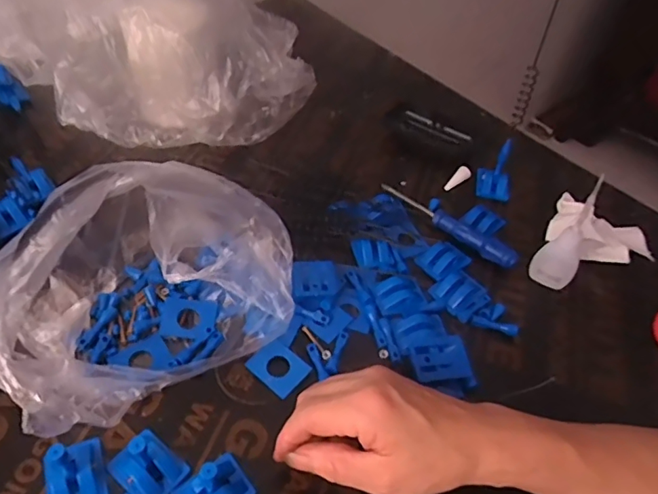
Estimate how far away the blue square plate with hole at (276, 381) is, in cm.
39.1
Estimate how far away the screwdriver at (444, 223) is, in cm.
50.2
